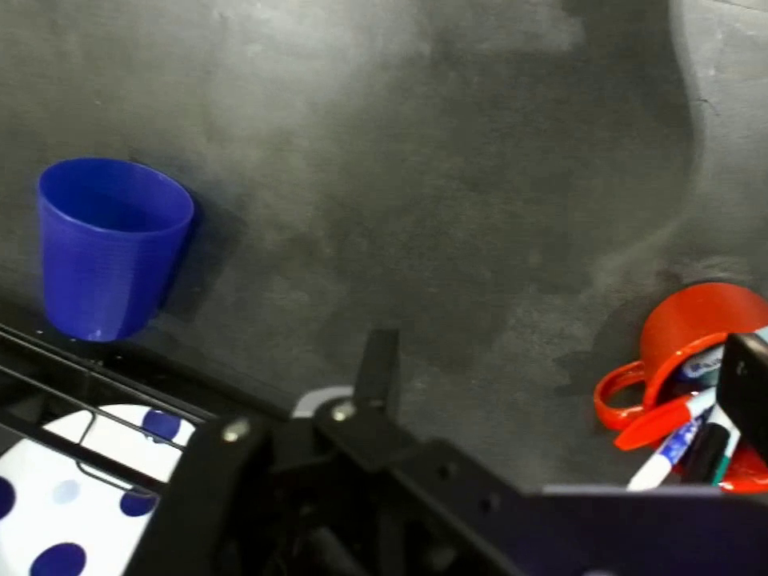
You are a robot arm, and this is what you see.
Input: I want to know how far the blue cup is from the camera. I need it in mm. Roughly is fine. Return JSON.
Output: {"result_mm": 391}
Input: The blue cup, length end to end in mm? Roughly is fine. Return JSON.
Output: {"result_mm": 118}
